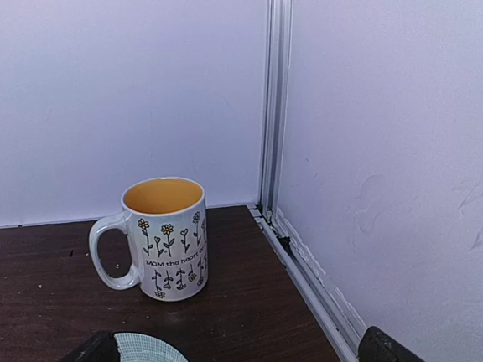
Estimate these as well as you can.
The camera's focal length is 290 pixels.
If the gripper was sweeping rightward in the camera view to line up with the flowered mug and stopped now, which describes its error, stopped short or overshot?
overshot
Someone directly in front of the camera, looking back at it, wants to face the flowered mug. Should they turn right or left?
right
